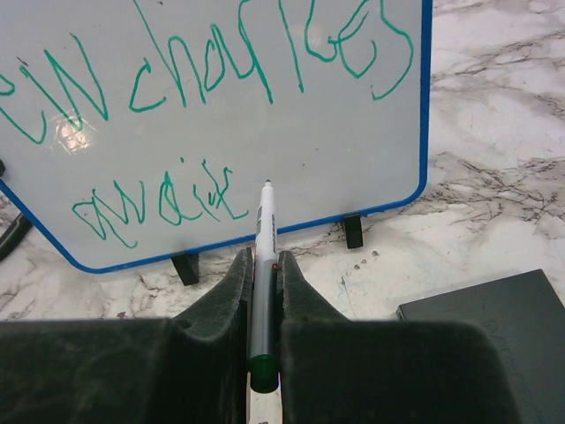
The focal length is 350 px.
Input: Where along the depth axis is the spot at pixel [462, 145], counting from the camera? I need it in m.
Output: Its depth is about 0.313 m.
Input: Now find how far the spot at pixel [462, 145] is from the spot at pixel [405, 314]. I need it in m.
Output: Looks like 0.172 m.
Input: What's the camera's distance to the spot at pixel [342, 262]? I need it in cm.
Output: 28.6 cm, roughly.
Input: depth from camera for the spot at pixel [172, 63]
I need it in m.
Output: Roughly 0.197 m from the viewpoint.
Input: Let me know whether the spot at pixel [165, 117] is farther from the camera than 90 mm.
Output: yes
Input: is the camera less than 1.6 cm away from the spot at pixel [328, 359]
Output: no
